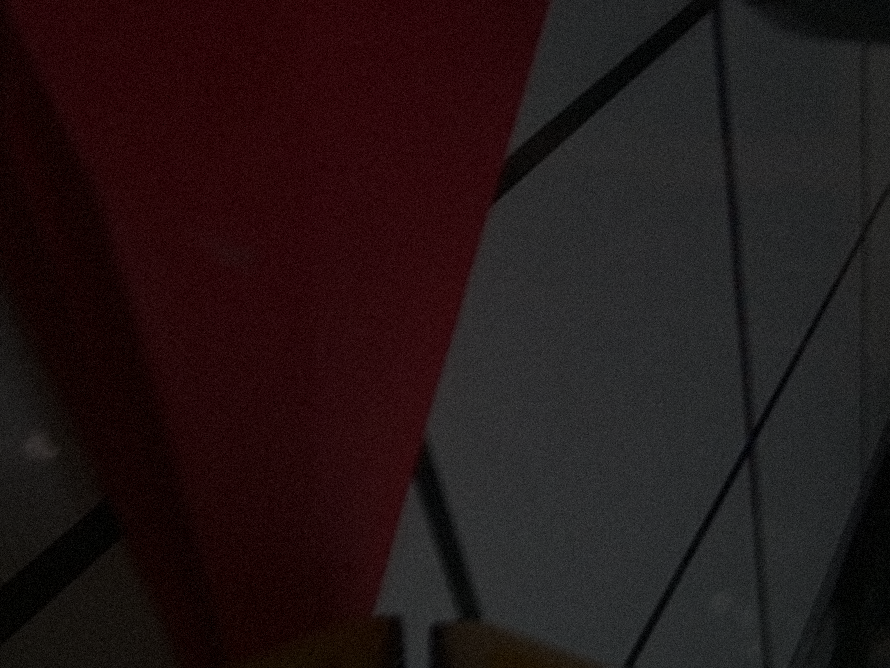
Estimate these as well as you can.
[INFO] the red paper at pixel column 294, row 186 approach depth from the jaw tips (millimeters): 10
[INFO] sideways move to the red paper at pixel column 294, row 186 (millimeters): left: 11
